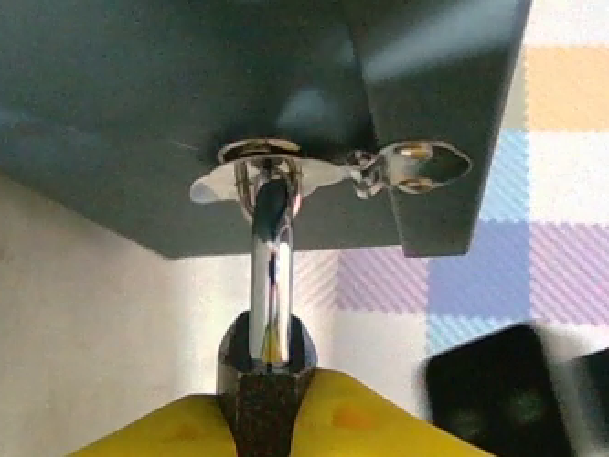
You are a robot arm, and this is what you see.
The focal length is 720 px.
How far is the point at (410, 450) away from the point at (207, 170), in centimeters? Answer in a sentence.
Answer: The real-world distance between the point at (410, 450) and the point at (207, 170) is approximately 4.8 cm.
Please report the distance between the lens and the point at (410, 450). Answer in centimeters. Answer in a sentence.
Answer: From where the picture was taken, the point at (410, 450) is about 7.5 cm away.
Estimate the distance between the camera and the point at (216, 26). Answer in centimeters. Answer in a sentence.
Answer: In camera coordinates, the point at (216, 26) has a depth of 6.3 cm.
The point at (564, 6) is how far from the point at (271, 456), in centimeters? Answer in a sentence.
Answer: In the real scene, the point at (271, 456) and the point at (564, 6) are separated by 71.6 cm, point to point.
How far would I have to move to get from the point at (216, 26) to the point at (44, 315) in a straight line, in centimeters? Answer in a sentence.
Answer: The Euclidean distance from the point at (216, 26) to the point at (44, 315) measures 10.5 cm.
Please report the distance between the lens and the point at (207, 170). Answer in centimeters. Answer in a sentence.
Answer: In camera coordinates, the point at (207, 170) has a depth of 10.2 cm.
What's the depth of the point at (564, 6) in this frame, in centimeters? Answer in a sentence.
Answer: The point at (564, 6) sits 70.3 cm from the camera.
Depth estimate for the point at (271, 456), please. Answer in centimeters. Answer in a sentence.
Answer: The point at (271, 456) lies at roughly 8.0 cm from the camera.
